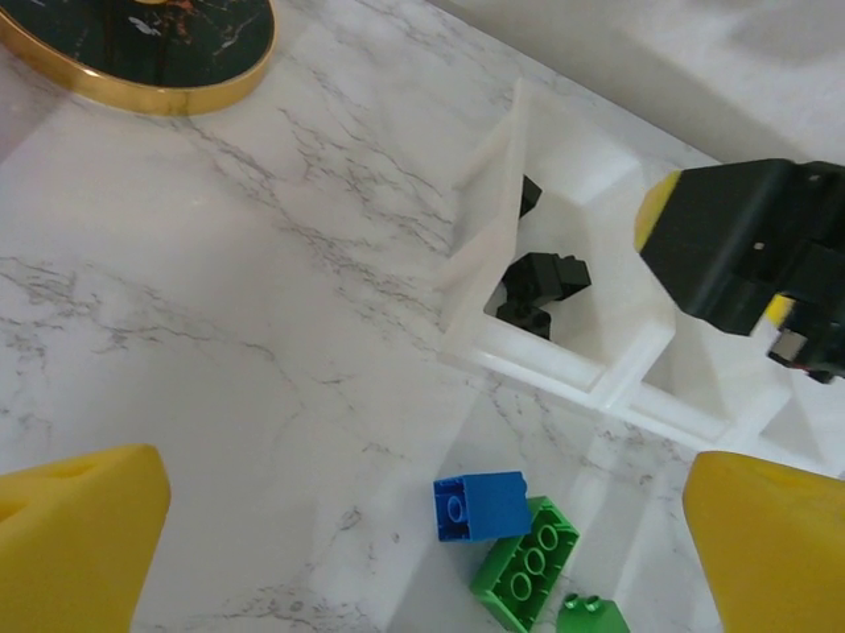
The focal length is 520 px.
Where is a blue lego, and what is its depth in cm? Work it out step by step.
Location: (479, 507)
Edges: (435, 511), (527, 502)
Size in pixels = sqrt((527 - 435)^2 + (511 - 502)^2) = 92 px
Physical size ≈ 4.9 cm
Depth = focal length * physical size / size in pixels = 520 * 4.9 / 92 = 27.7 cm
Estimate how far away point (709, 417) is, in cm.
35.5
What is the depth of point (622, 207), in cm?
37.0
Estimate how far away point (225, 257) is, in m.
0.28
